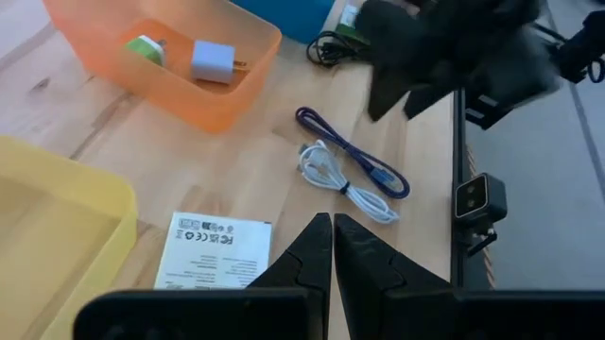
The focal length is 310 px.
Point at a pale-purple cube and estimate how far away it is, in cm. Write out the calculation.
Location: (212, 61)
Endpoints: (192, 59), (233, 65)
Apparent size = √((233 − 192)² + (65 − 59)²) = 41 px
Physical size ≈ 4.2 cm
Distance = focal length × physical size / apparent size = 310 × 4.2 / 41 = 31.8 cm
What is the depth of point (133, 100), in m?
0.306
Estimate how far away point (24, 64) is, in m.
0.293
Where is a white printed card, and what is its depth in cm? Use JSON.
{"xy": [213, 250], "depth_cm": 24.7}
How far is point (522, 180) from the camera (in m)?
1.602
